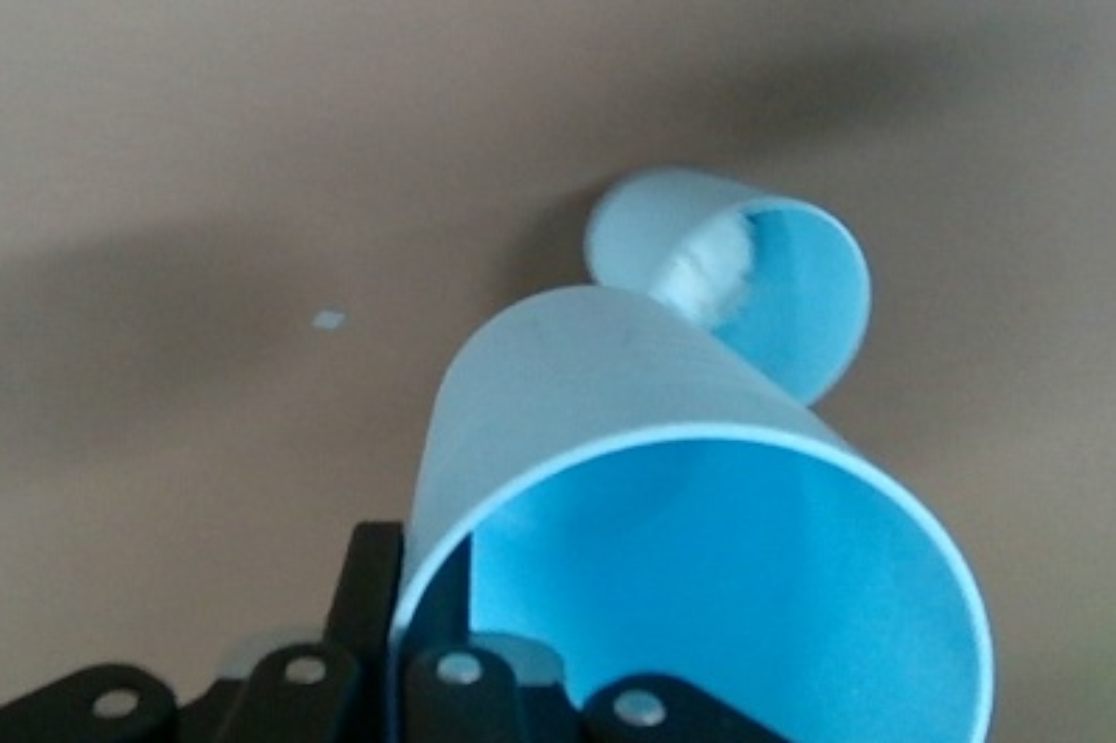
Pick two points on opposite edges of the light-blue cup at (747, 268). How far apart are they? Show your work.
Real span ≈ 10.0 cm
Opposite edges: (612, 188), (861, 335)
Apparent span = √((861 - 612)² + (335 - 188)²) = 289 px
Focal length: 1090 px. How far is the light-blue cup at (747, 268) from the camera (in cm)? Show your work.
Distance = focal length × real span / apparent span = 1090 × 10.0 / 289 = 37.7 cm
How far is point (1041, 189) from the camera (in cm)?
45.4
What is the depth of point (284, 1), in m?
0.356
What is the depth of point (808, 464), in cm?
17.3
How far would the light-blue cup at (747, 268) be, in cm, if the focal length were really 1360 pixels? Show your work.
Distance = focal length × real span / apparent span = 1360 × 10.0 / 289 = 47.1 cm
